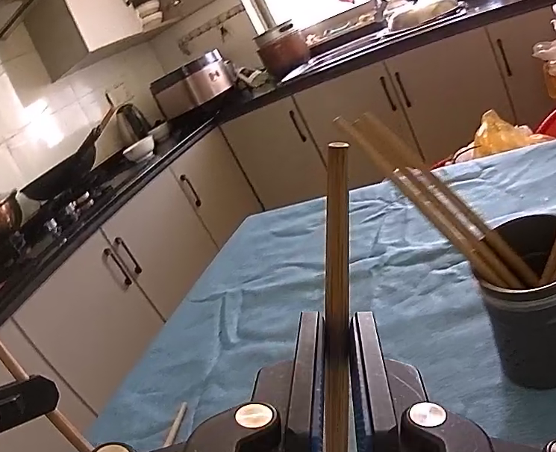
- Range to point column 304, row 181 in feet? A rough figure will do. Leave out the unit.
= 6
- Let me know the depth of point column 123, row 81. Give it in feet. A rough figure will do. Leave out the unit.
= 7
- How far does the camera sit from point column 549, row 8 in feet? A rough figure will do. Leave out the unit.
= 4
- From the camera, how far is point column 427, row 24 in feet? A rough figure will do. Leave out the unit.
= 5
